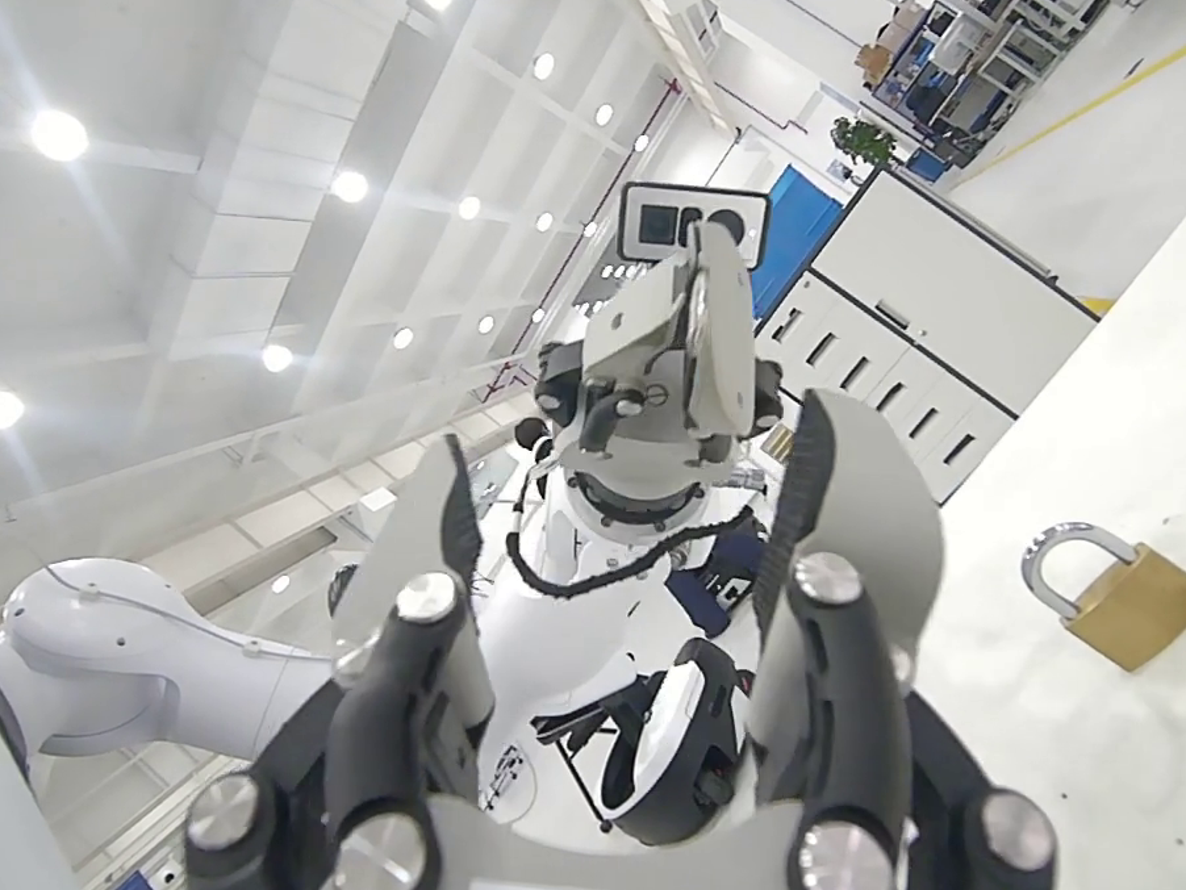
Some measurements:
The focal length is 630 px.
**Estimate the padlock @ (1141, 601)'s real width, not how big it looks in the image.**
4.4 centimeters

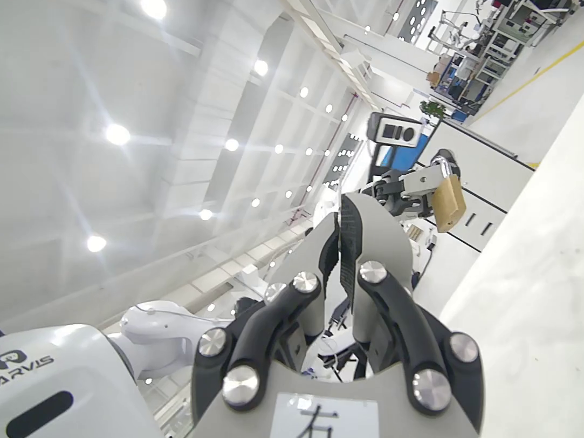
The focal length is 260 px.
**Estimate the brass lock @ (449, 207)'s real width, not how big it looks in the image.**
2.9 centimeters

